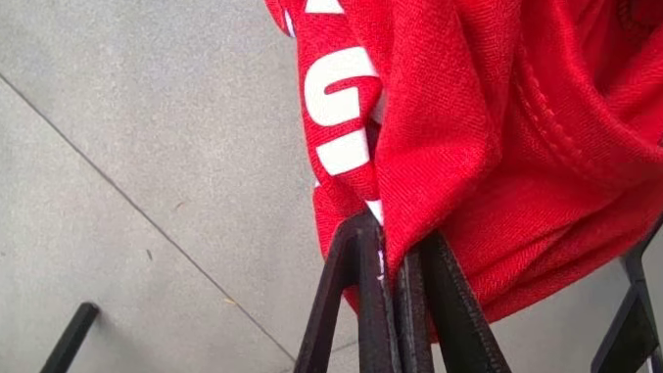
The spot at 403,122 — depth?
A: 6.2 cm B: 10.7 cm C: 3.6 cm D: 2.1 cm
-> B
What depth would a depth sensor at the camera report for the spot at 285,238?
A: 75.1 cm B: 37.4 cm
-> A
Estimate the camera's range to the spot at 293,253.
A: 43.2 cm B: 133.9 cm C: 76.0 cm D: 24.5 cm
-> C
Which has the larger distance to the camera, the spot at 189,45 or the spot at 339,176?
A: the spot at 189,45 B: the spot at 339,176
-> A
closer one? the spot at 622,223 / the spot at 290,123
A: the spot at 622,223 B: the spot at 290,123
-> A
